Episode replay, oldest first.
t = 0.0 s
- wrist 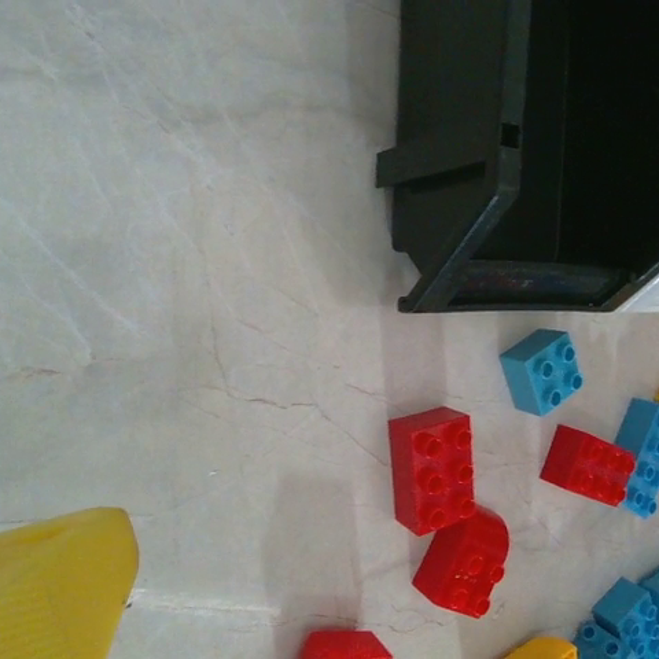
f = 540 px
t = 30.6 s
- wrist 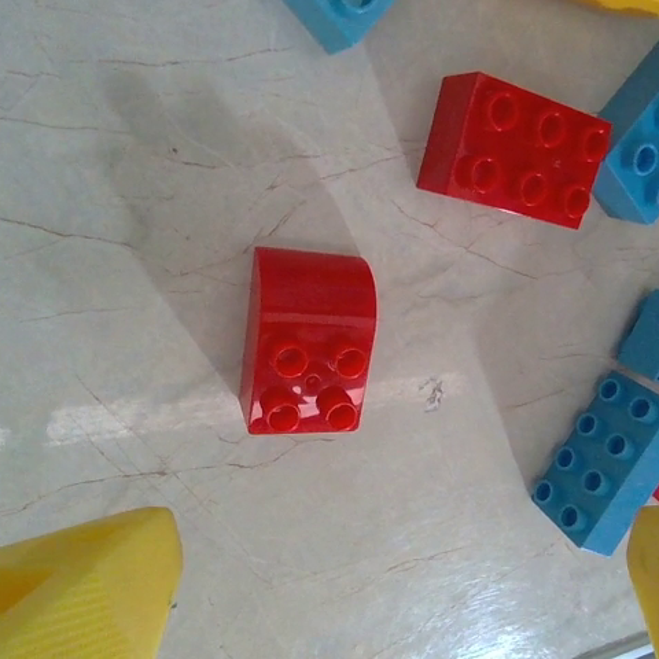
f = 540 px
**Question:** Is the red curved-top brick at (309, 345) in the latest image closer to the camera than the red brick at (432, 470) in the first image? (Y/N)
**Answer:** Y

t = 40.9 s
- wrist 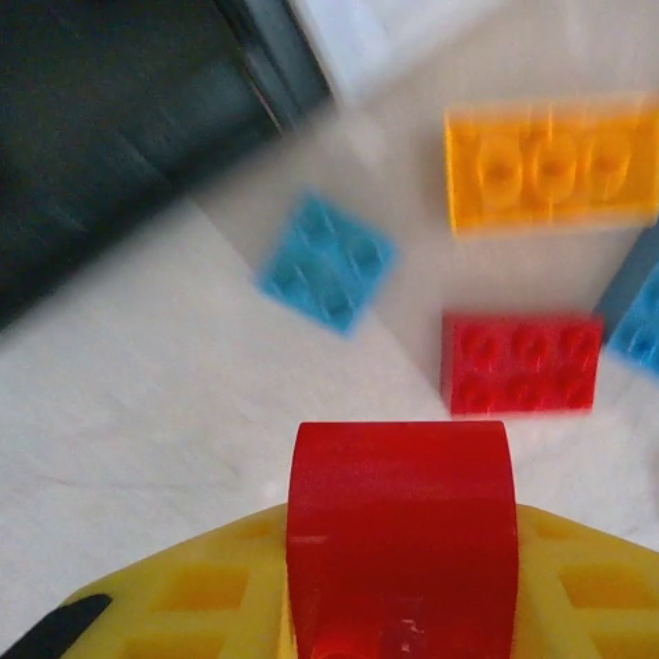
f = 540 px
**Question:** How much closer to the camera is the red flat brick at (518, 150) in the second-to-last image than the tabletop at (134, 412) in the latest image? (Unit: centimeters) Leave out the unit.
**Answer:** 3.0

